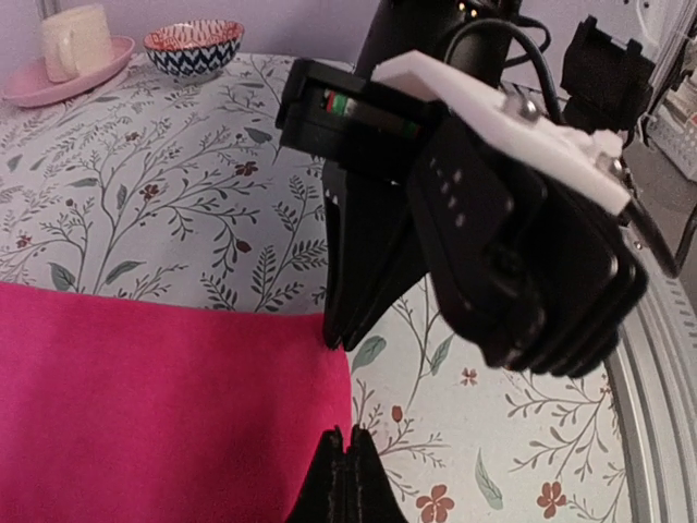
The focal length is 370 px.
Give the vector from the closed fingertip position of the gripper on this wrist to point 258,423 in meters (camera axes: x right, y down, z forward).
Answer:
(-0.036, 0.017, 0.047)

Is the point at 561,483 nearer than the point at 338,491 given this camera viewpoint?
No

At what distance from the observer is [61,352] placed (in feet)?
0.471

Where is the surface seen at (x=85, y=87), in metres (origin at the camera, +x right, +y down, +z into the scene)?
(-0.311, -0.202, 0.338)

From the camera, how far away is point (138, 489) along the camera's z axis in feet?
0.373

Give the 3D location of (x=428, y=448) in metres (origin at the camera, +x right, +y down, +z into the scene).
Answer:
(0.039, 0.090, 0.155)

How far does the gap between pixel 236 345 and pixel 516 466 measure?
0.148 metres

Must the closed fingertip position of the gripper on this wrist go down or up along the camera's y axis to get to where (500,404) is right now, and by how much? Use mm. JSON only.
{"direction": "down", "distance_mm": 26}

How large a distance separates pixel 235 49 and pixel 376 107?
1.080ft

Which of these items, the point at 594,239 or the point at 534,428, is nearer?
the point at 594,239

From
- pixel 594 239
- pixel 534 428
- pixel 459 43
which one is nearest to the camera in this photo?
pixel 594 239

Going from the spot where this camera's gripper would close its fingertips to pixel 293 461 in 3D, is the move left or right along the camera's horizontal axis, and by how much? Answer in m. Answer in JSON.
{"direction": "left", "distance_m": 0.021}

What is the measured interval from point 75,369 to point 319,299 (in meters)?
0.135

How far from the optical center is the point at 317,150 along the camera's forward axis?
107 millimetres

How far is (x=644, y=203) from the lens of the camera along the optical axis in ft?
1.070

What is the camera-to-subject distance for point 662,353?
0.200 m

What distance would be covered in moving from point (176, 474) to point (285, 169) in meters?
0.219

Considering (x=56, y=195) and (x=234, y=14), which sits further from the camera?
(x=234, y=14)

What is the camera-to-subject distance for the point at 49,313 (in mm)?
155

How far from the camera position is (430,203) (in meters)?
0.066

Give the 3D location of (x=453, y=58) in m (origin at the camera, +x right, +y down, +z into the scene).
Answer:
(0.037, -0.068, 0.111)

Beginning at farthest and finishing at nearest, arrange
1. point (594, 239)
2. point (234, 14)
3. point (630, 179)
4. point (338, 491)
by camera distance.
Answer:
point (234, 14) > point (630, 179) > point (338, 491) > point (594, 239)

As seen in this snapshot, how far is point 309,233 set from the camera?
0.235 metres

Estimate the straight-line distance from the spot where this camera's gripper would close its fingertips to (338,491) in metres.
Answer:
0.028

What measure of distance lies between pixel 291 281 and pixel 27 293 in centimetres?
16.0

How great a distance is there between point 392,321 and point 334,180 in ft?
0.316

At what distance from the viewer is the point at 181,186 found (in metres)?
0.250
